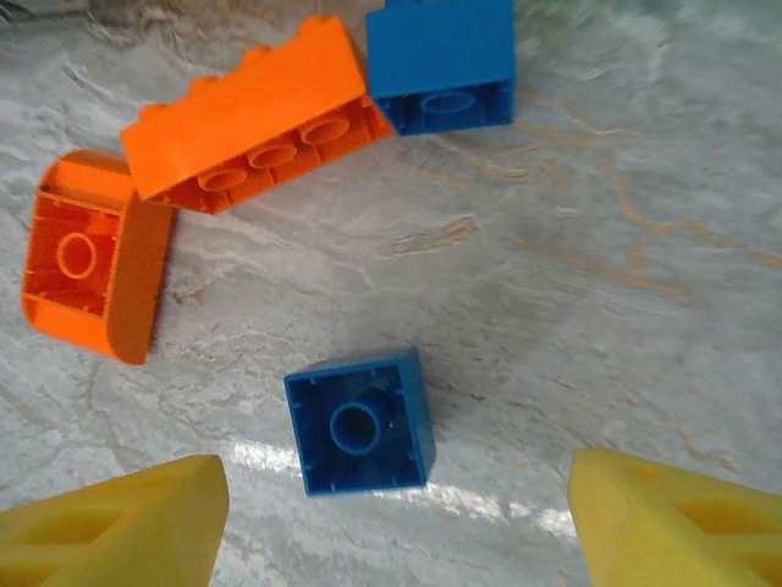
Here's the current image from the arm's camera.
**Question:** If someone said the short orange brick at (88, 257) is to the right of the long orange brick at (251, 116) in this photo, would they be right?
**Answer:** No.

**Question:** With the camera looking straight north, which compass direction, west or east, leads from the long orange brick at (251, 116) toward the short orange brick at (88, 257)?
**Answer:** West.

